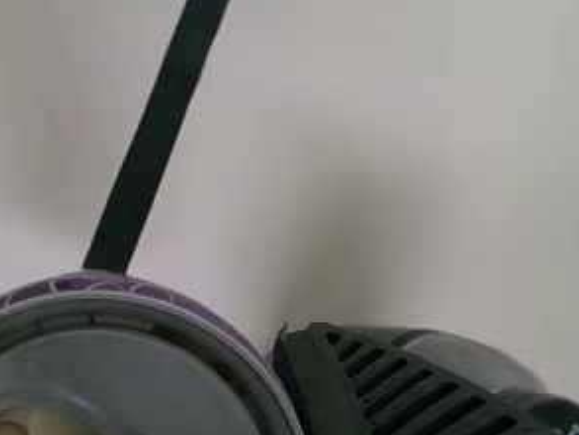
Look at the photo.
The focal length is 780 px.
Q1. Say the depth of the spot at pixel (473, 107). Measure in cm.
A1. Roughly 42.3 cm.

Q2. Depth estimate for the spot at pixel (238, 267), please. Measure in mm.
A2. It's about 366 mm away.

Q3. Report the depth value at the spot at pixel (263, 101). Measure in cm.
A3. Depth: 38.0 cm.

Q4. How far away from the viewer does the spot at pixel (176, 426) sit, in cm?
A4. Estimated at 9.3 cm.

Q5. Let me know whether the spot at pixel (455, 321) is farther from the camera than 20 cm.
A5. yes

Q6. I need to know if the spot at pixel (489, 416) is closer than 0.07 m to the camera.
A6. no

